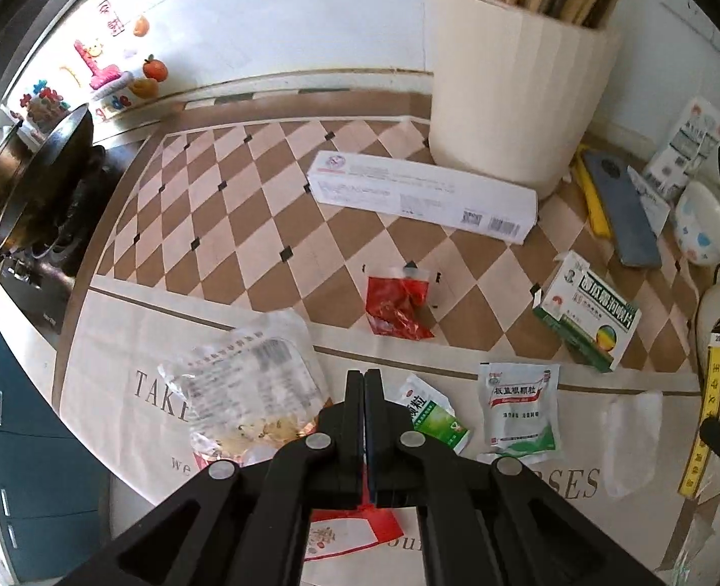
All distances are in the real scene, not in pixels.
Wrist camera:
point-to-point distance point [486, 292]–point [568, 190] - 19.4 centimeters
point [343, 262] depth (from camera) - 31.4 centimeters
cream utensil holder (x, y) - [514, 105]
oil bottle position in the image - Not visible
pixel of the green medicine box - [587, 310]
red wrapper (x, y) - [396, 305]
